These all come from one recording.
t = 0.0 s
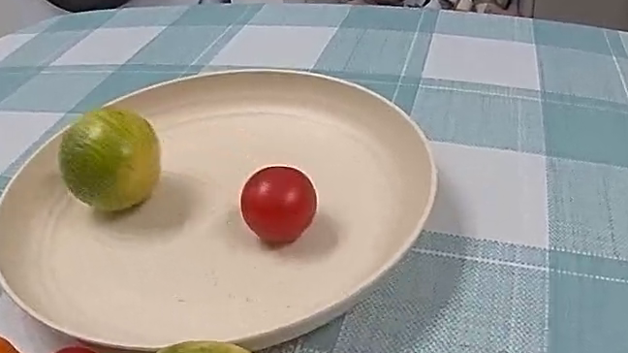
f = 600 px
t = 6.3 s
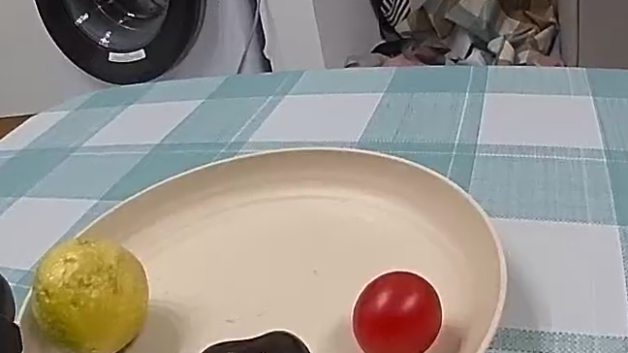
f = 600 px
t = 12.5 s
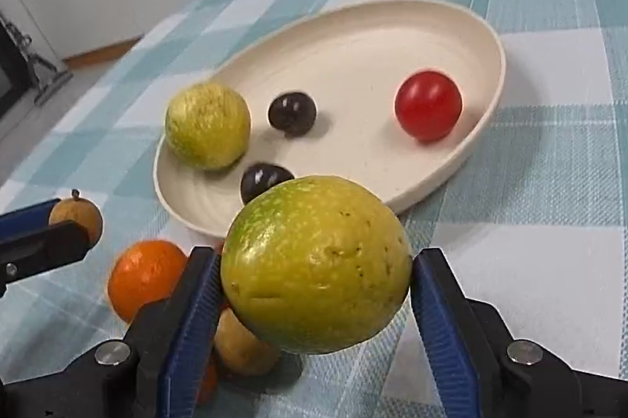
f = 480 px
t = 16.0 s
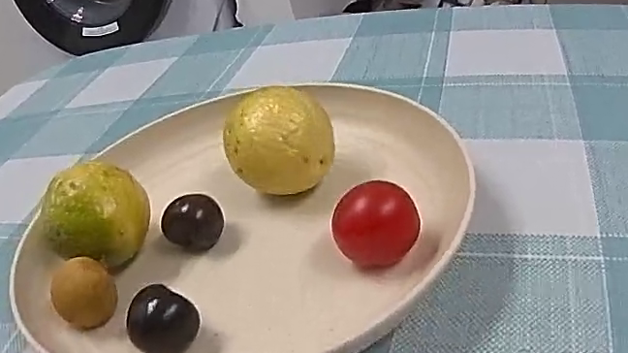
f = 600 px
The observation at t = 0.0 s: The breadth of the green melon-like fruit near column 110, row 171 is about 48 millimetres.
